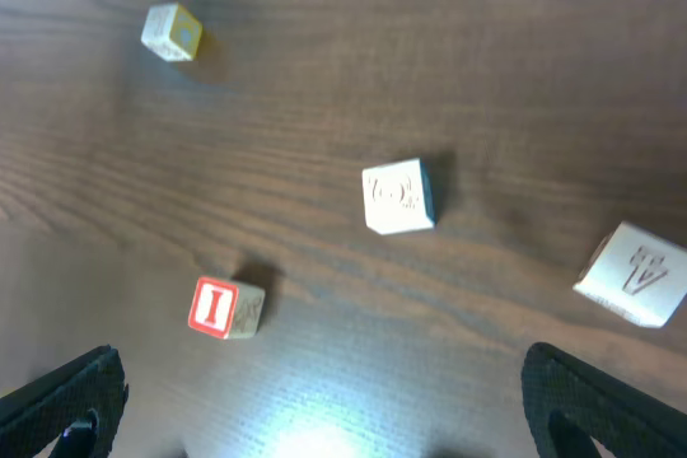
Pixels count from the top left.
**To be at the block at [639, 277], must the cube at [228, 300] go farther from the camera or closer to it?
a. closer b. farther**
a. closer

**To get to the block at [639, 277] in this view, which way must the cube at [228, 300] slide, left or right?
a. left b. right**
b. right

